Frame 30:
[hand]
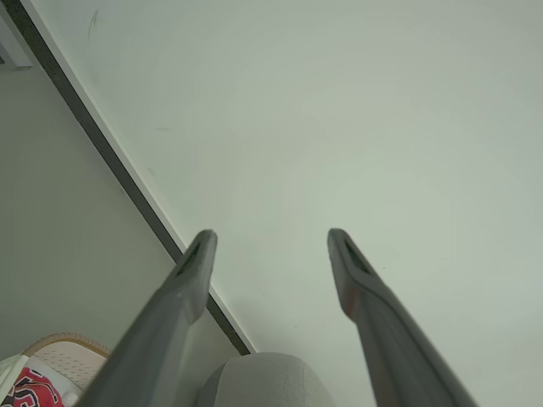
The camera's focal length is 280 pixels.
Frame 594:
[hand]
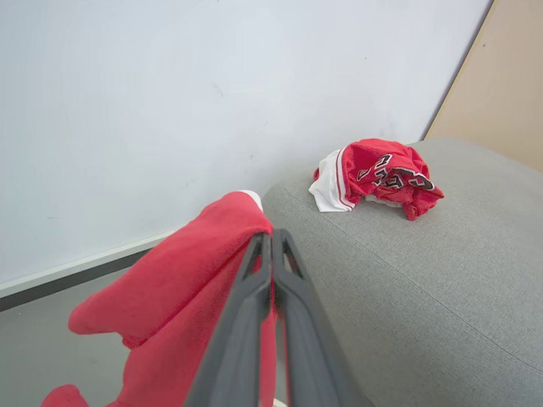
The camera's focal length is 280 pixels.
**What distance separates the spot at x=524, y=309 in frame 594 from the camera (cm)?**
36.0

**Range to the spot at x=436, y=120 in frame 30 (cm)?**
64.7

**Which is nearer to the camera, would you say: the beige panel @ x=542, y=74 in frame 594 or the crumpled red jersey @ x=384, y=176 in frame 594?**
crumpled red jersey

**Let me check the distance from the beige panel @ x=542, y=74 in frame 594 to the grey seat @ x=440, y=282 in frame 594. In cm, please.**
135.0

